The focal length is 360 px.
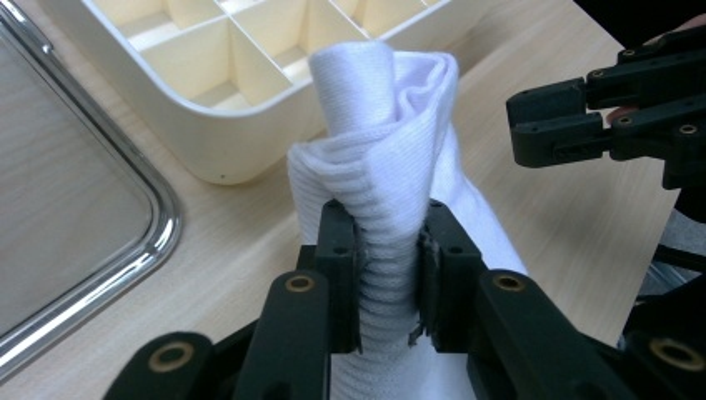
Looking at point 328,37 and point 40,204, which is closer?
point 40,204

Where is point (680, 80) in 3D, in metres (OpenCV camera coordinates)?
(0.159, -0.058, 0.175)

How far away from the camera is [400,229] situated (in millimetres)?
87

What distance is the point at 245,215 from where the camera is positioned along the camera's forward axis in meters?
0.195

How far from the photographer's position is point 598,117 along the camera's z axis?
17.1 centimetres

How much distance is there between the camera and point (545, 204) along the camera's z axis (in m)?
0.266

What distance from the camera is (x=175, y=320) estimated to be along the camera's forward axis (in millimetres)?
166

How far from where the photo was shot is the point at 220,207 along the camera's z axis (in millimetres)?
193

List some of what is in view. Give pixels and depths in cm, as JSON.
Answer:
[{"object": "rolled white sock", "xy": [392, 167], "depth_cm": 8.1}]

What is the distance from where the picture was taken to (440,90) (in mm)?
89

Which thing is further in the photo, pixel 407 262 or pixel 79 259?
pixel 79 259

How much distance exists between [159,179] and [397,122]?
15.1 centimetres

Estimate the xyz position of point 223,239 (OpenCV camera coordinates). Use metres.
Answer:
(-0.067, 0.020, 0.187)

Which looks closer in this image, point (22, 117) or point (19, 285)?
point (19, 285)

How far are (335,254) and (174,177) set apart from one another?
14.9cm

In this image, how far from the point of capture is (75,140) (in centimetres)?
18.1

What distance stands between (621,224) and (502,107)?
13.1cm

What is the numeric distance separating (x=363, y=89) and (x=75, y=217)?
163mm
